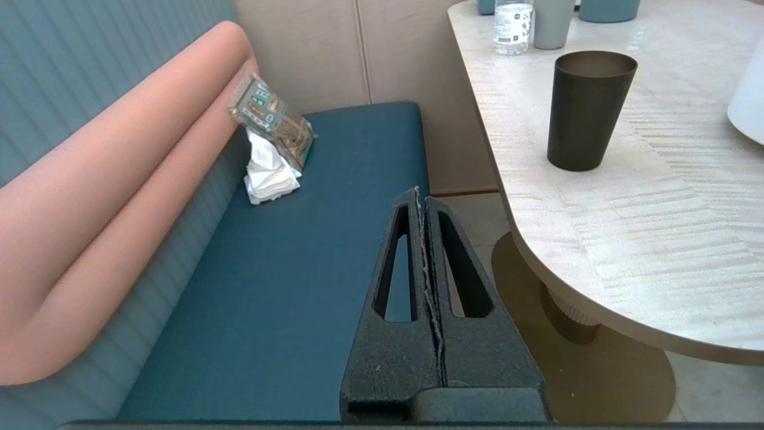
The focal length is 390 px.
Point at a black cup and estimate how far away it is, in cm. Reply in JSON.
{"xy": [587, 133], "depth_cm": 42.3}
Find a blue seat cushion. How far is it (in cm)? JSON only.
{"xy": [248, 359], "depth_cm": 70.2}
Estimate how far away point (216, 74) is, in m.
1.02
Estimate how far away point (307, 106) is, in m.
1.61
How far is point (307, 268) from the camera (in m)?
0.87
